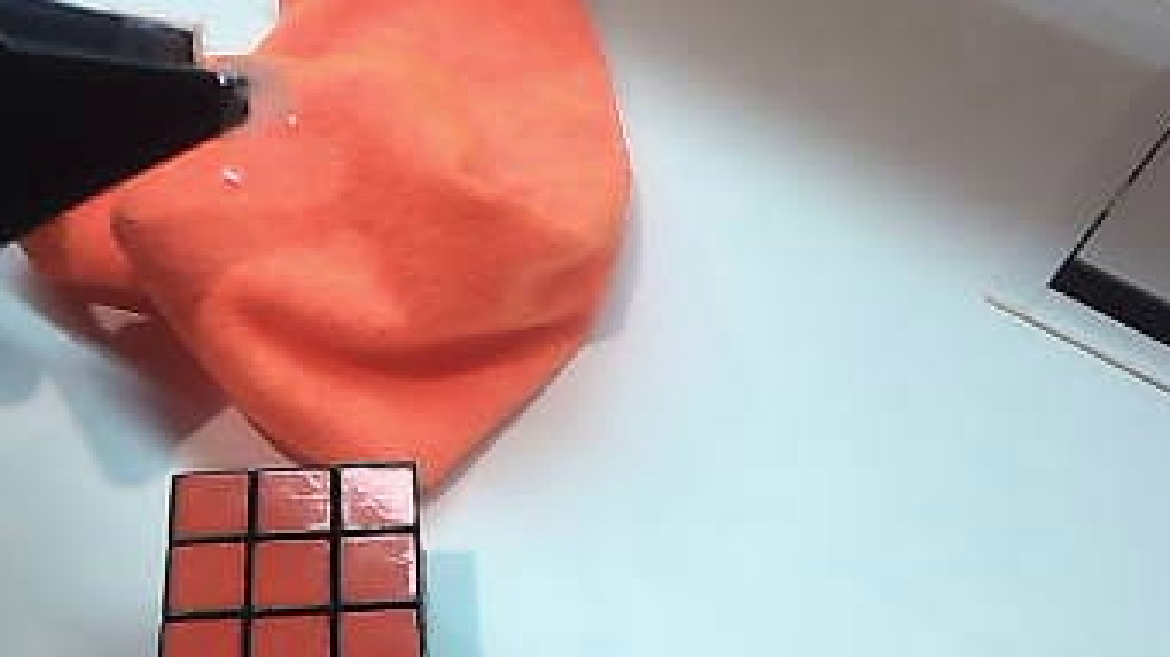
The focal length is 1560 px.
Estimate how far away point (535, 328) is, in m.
0.438
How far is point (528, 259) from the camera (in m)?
0.430
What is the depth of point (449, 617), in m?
0.401
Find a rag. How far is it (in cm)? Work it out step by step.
Pixel: (394, 218)
Edges: (246, 55), (570, 363)
Size in the image = √((570 - 246)² + (363 - 55)²) = 447 px
Actual size ≈ 13.3 cm
Depth = focal length × actual size / size in the image = 1560 × 13.3 / 447 = 46.4 cm
